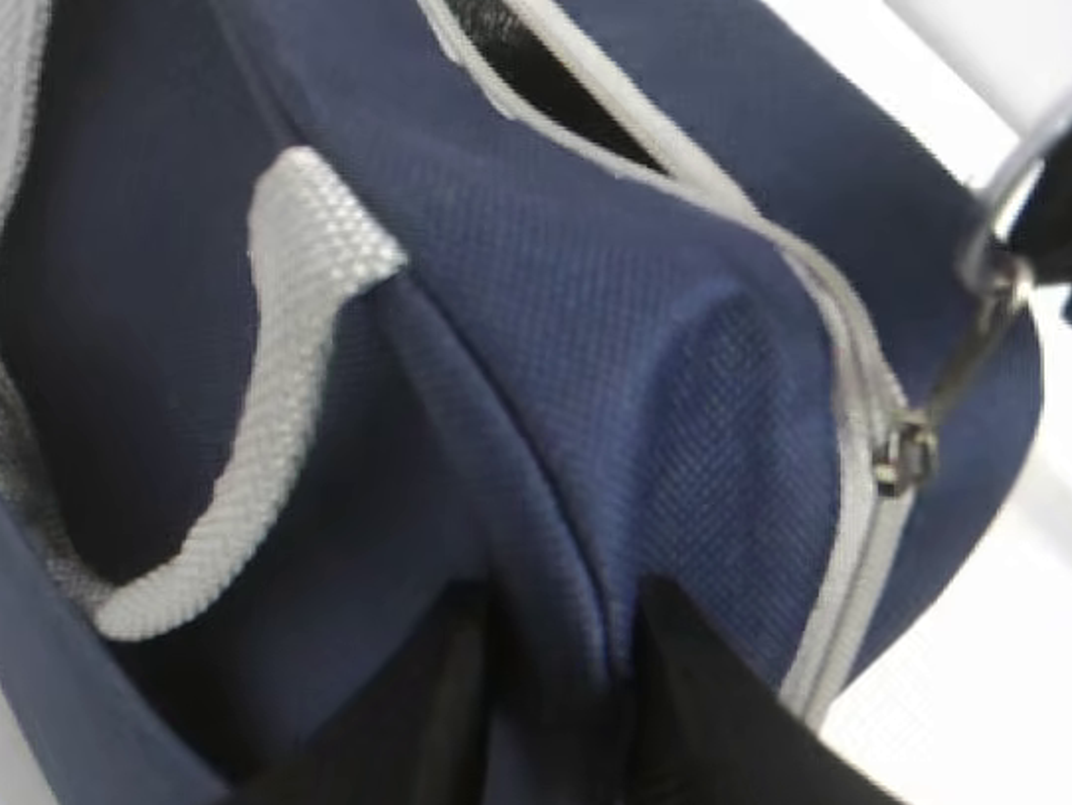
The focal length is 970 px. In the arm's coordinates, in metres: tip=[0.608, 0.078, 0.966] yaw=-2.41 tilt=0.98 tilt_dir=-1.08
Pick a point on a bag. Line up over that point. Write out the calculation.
Bag: at (360, 315)
Where the gripper would land: (569, 696)
Offset right in the image ~ -0.034 m
Offset up in the image ~ 0.034 m
Image right, in the arm's axes = (cos(yaw), sin(yaw)) = (cos(-2.41), sin(-2.41)) = (-0.744, -0.668)
Image up, in the arm's axes = (-sin(yaw), cos(yaw)) = (0.668, -0.744)
Move = offset right * image right + offset up * image up = -0.034 * (-0.744, -0.668) + 0.034 * (0.668, -0.744) = (0.048, -0.003) m
Target = tip + move = (0.608, 0.078) + (0.048, -0.003) = (0.656, 0.075) m
Distance to move = sqrt(0.048**2 + (-0.003)**2) = 0.048 m
Already lined up (within 0.02 m)? 0.048 >= 0.02, so no
